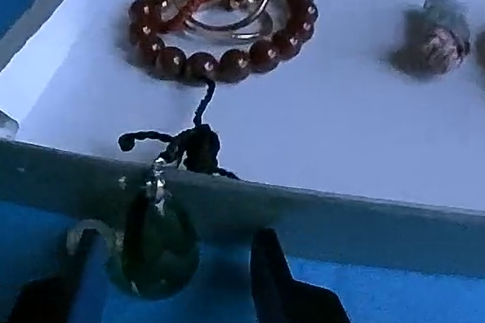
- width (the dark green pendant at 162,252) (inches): 0.7
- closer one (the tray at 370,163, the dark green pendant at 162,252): dark green pendant
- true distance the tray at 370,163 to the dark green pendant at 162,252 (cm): 7.4
